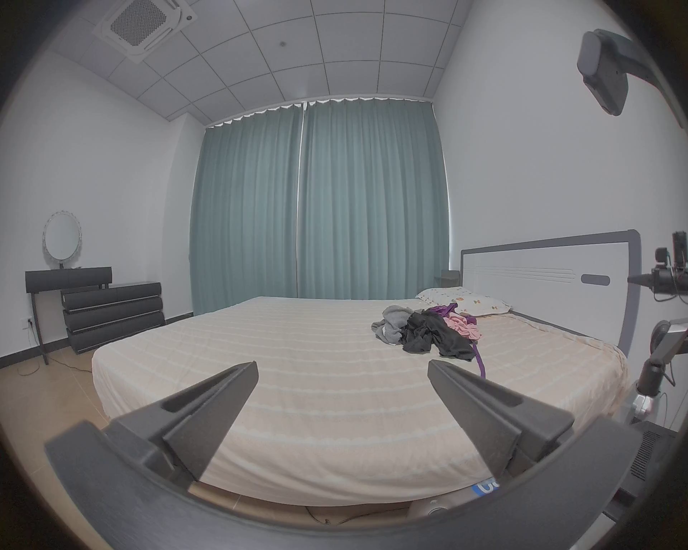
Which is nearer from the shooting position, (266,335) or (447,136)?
(266,335)

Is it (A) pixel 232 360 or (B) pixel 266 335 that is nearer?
(A) pixel 232 360

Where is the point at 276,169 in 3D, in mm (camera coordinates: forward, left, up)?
(1960, 798, 1263)

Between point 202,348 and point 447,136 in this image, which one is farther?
point 447,136

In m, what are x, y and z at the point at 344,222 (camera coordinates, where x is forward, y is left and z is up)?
(1.950, -0.005, 0.563)

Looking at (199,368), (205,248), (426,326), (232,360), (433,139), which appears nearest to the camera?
(199,368)

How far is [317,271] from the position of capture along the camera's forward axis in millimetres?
2003

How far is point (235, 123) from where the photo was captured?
6.444 ft

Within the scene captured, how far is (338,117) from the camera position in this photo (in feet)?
6.133

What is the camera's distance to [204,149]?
2.005 metres

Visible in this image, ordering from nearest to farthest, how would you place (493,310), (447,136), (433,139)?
(493,310) < (447,136) < (433,139)

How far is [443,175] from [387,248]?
1108mm

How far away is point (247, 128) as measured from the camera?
6.418 feet

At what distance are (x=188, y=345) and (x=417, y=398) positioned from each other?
0.816 metres

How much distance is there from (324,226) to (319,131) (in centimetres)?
121.6

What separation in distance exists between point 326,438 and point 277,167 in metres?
2.444

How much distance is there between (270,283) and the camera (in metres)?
2.050

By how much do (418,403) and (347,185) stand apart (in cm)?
202.9

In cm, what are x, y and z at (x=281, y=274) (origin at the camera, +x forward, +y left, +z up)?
(203.3, 70.1, 1.0)

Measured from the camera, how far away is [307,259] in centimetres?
200.2

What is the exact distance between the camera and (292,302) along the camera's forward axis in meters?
1.508

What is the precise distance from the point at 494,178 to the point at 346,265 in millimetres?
1559

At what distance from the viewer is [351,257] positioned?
1968 mm
